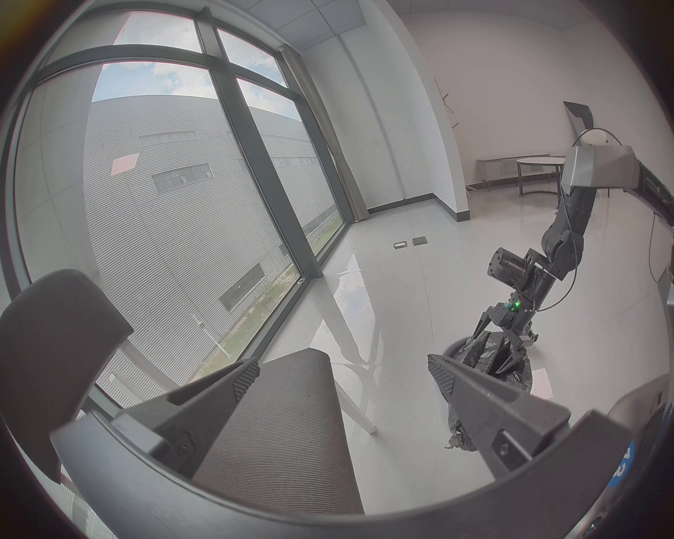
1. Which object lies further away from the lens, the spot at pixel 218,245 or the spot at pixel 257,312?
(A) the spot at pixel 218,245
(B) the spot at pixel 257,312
(B) the spot at pixel 257,312
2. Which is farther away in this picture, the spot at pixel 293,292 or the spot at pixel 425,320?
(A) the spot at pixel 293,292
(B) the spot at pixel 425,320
(A) the spot at pixel 293,292
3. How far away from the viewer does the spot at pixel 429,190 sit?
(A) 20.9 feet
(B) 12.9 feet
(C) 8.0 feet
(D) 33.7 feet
(C) 8.0 feet
